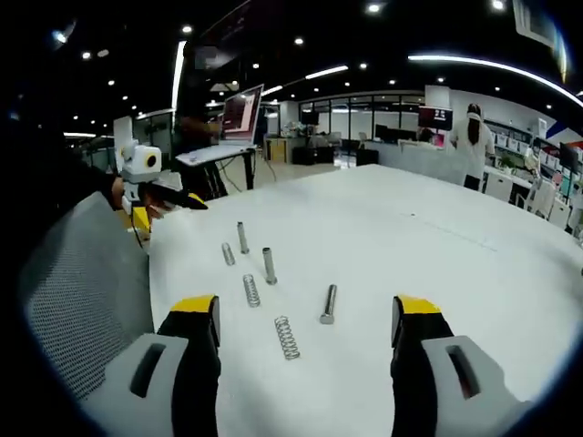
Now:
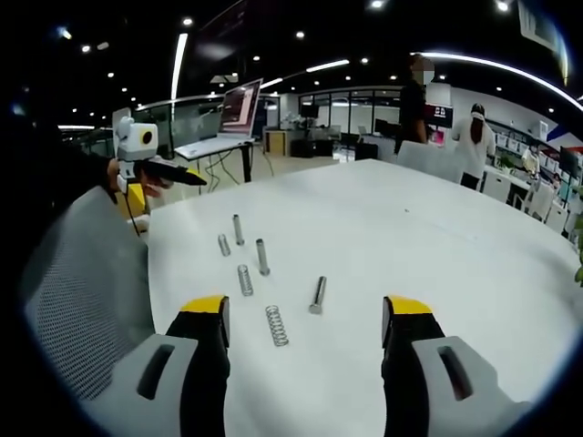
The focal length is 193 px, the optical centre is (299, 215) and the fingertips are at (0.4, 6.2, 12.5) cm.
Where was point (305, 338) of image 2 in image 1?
[316, 349]
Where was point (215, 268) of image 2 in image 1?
[219, 277]
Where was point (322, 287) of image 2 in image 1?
[333, 296]
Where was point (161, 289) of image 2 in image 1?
[163, 295]
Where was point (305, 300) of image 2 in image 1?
[316, 310]
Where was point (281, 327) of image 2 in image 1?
[291, 339]
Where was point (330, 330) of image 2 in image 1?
[341, 340]
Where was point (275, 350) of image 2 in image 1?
[286, 362]
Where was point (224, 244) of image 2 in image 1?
[228, 253]
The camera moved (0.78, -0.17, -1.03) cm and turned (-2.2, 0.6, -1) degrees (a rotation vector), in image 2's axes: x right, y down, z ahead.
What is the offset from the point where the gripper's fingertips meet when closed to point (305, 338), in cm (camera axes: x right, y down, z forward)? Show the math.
In image 1: (316, 349)
Lens distortion: too large to triangulate
Depth ~ 18.6 cm
Right of the camera ~ 0.7 cm
Down from the camera ~ 13.8 cm
From the fingertips = (right, down, depth) - fingertips = (0.7, 13.8, 18.6) - (0.4, 6.2, 12.5) = (0.3, 7.6, 6.1) cm
If I closed now, would that point be between the fingertips? no
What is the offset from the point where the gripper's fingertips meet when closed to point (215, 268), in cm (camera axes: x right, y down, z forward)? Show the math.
In image 1: (219, 277)
Lens distortion: small
With the camera's turn undone = (219, 277) rotated by (2.2, -0.6, 1) degrees = (217, 268)
Shift in x = 217 - 215 = 2 px, too small to triangulate
Depth ~ 29.2 cm
Right of the camera ~ -13.9 cm
Down from the camera ~ 8.7 cm
From the fingertips = (right, down, depth) - fingertips = (-13.9, 8.7, 29.2) - (0.4, 6.2, 12.5) = (-14.3, 2.5, 16.7) cm
If I closed now, would that point be between the fingertips? no
